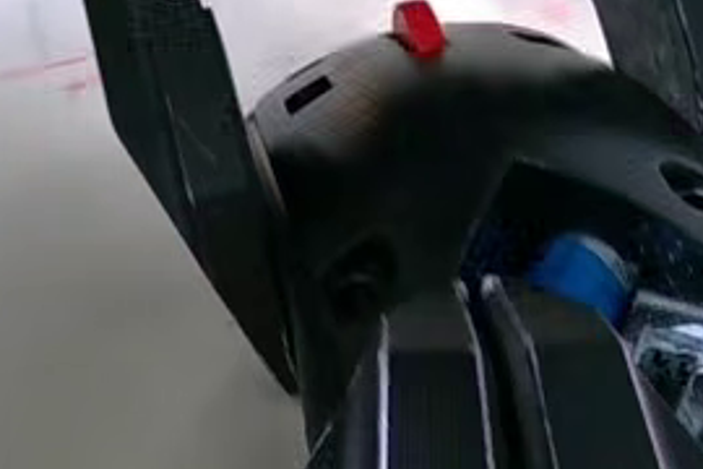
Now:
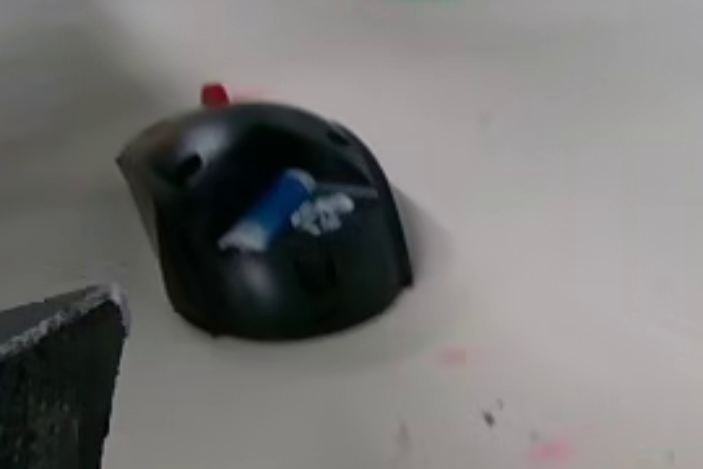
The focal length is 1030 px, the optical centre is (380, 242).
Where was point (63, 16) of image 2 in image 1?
out of view
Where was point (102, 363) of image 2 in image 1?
on the gripper
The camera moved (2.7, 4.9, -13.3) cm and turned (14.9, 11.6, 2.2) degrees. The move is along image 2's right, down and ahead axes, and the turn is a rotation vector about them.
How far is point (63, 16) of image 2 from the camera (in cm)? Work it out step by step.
Match in image 1: out of view, so can't triangulate
Depth by eye ≈ 43.6 cm
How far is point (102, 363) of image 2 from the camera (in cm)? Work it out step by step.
Match in image 1: it moves with the camera, so can't triangulate
Depth by eye ≈ 9.7 cm
